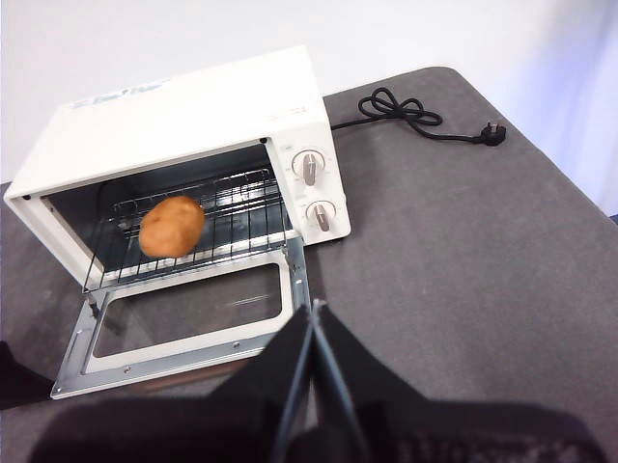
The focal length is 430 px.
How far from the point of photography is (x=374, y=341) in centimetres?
48.8

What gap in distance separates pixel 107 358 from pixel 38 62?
0.57 m

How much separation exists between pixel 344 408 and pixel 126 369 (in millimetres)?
504

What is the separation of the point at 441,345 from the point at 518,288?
0.382 ft

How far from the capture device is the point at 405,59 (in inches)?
35.77

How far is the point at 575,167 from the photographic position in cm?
122.3

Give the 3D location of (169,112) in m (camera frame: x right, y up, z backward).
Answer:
(-0.181, 0.145, -0.536)

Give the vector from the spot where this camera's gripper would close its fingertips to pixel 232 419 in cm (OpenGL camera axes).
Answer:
(-1.0, 0.2, 8.0)

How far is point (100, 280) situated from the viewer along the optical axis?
57.4cm

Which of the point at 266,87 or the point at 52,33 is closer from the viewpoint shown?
the point at 266,87

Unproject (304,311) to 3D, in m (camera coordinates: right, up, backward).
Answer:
(-0.003, -0.022, -0.119)

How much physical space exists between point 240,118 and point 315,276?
221 mm

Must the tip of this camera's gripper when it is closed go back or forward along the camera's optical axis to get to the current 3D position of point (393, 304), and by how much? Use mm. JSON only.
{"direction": "forward", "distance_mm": 385}

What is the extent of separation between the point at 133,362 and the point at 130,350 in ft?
0.09

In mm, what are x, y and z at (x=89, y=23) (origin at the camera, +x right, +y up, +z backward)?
(-392, 357, -754)

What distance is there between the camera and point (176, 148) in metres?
0.47

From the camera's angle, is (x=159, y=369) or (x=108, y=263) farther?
(x=108, y=263)

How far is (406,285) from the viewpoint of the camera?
21.07 inches

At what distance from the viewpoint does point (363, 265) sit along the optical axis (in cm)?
57.1

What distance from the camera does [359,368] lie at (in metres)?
0.09

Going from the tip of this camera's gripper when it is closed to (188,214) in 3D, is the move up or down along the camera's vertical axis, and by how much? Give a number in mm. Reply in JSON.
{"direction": "up", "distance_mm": 44}

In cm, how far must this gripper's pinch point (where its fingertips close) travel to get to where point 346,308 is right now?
40.2

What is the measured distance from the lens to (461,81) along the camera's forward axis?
0.86 metres

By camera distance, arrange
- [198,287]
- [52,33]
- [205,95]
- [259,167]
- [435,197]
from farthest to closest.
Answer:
[52,33], [259,167], [435,197], [198,287], [205,95]

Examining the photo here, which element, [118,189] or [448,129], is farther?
[448,129]

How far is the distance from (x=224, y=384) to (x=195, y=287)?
537 mm

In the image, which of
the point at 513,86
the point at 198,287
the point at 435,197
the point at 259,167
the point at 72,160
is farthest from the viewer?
the point at 513,86
